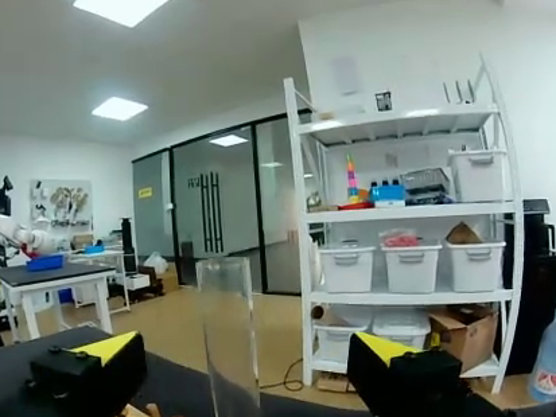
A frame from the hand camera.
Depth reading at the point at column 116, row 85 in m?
approx. 2.81 m
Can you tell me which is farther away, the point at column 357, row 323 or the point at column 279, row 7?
the point at column 279, row 7
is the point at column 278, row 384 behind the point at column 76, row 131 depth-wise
no
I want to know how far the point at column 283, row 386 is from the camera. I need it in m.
approx. 1.46 m
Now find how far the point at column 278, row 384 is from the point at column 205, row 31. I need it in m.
approx. 2.83 m
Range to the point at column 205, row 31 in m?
approx. 2.15 m
